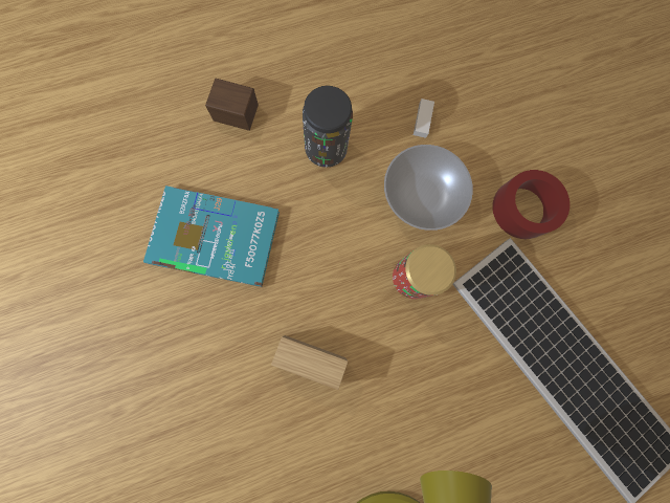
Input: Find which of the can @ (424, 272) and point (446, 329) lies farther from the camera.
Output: Point (446, 329).
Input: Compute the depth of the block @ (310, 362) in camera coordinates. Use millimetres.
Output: About 575 mm.
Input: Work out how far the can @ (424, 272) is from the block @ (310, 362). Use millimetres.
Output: About 212 mm.
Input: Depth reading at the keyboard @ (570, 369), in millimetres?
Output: About 633 mm.
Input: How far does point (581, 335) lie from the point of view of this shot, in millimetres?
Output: About 643 mm.
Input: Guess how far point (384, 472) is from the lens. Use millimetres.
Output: About 610 mm.
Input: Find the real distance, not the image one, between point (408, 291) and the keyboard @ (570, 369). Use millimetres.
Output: About 300 mm.
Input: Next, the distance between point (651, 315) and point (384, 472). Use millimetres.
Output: About 528 mm.
